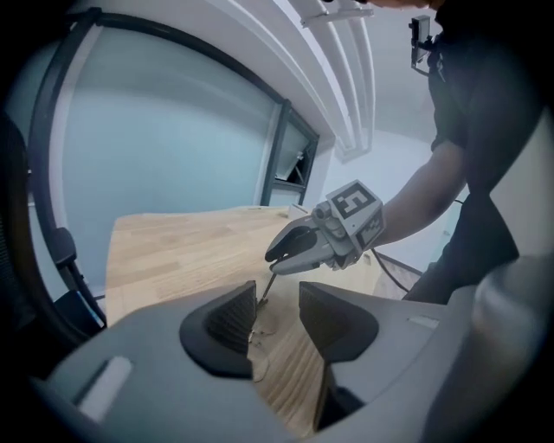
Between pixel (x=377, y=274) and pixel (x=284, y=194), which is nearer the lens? Pixel (x=377, y=274).
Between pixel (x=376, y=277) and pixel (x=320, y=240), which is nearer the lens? Pixel (x=320, y=240).
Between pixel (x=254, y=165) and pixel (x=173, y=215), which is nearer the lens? Pixel (x=173, y=215).
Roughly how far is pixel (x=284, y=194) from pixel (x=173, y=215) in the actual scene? 1.605m.
